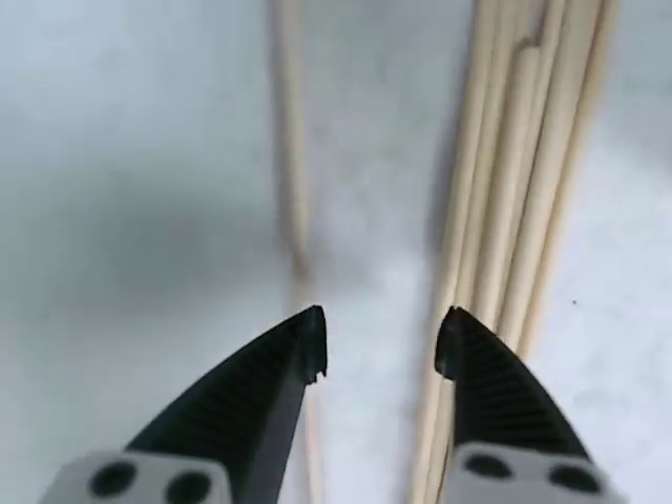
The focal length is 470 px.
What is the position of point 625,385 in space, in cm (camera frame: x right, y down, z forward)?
(9.2, 4.4, 15.7)

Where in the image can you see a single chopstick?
(291,156)

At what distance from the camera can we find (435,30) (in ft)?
0.45

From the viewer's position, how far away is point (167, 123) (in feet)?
0.45

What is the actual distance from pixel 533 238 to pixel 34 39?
15.6 cm

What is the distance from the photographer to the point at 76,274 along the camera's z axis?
14.1 cm

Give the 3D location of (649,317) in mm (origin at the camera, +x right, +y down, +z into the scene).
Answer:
(98, 21, 153)

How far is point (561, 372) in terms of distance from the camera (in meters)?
0.15

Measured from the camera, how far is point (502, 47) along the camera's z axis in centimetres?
13.8

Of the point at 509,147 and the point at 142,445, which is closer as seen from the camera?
the point at 142,445

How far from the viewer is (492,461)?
7.6 centimetres

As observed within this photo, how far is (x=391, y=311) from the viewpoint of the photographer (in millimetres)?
149

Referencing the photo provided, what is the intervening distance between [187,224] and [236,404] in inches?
2.57

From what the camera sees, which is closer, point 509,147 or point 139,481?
point 139,481

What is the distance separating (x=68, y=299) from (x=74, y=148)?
0.04 metres

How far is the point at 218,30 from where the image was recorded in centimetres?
13.3

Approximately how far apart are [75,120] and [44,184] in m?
0.02
